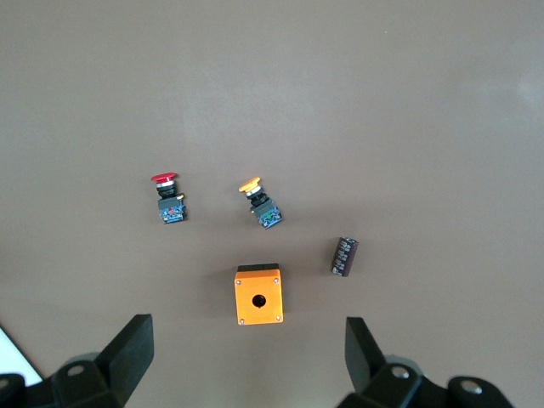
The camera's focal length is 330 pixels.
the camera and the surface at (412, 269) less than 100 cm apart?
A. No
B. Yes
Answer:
B. Yes
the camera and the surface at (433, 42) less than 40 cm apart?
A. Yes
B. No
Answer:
B. No
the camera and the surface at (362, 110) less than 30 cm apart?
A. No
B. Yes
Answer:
A. No
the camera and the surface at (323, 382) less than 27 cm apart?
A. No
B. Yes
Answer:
A. No
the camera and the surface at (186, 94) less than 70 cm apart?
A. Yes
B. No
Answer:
A. Yes
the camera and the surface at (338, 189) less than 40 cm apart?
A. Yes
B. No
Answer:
B. No
